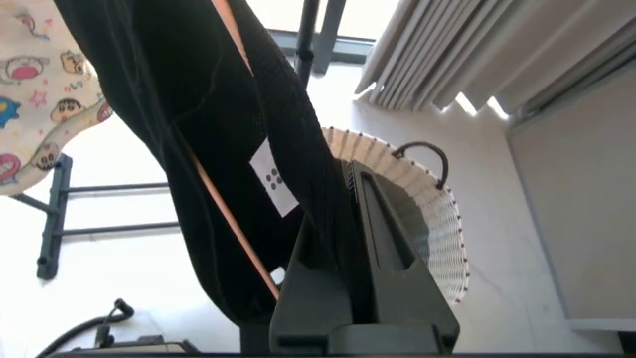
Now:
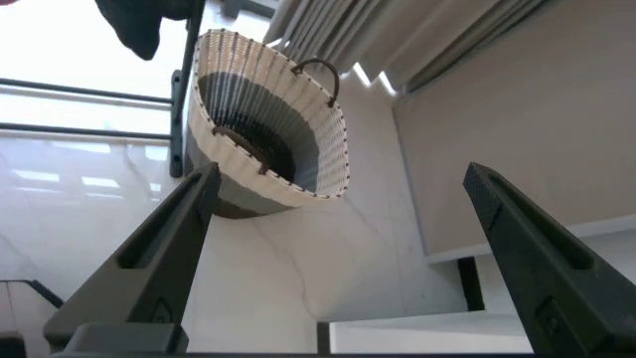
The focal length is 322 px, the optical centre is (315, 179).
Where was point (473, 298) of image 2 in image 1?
out of view
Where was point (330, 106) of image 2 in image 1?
[439, 188]
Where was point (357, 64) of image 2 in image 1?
[460, 94]
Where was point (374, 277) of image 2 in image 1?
[500, 346]
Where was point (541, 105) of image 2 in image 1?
out of view
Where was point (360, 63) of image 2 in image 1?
[463, 92]
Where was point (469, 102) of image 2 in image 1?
[620, 130]
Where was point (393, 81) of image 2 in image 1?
[505, 104]
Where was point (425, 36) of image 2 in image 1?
[548, 53]
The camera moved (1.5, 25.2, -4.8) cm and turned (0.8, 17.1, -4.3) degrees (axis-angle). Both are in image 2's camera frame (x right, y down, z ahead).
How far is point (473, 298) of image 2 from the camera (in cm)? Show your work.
Match in image 1: out of view, so can't triangulate
Estimated depth: about 148.7 cm
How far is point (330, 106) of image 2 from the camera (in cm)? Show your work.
Match in image 1: (439, 188)
Lens distortion: small
Corrected for the turn = (439, 188) rotated by (-0.8, -17.1, 4.3) degrees = (336, 197)
Parallax in y = 197 - 106 = 91 px
Pixels from centre = 197 - 179 = 18 px
Depth = (focal length * move down - pixels from centre * move ahead) / parallax = (322 * 25.2 - 18 * (-4.8)) / 91 = (8114.4 - (-86.4)) / 91 = 8200.8 / 91 = 90.1 cm
